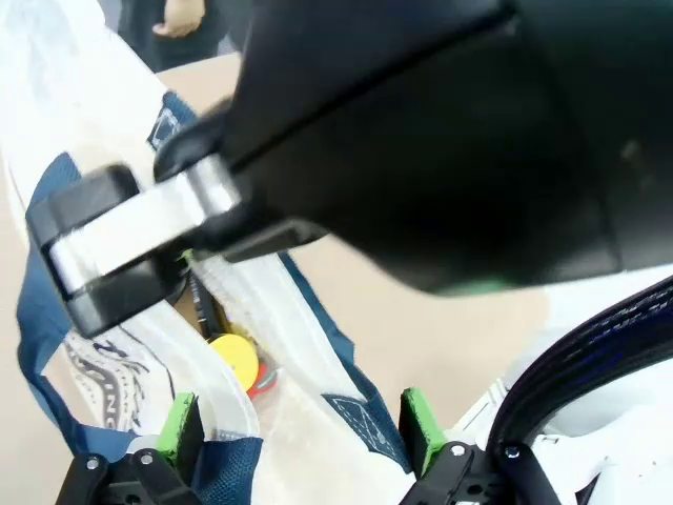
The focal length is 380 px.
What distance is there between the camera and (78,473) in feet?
0.26

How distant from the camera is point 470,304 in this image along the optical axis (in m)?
0.50

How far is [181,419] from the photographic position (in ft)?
0.38

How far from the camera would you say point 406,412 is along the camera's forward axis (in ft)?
0.41

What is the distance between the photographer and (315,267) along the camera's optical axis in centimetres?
42.2

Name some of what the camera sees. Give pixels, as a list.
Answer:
- bag (317, 422)

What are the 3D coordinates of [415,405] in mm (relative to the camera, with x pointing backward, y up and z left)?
(-120, -50, -27)

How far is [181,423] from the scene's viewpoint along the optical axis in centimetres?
11.2

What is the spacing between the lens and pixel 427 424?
11.0 centimetres

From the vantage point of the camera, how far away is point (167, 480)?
8.3cm
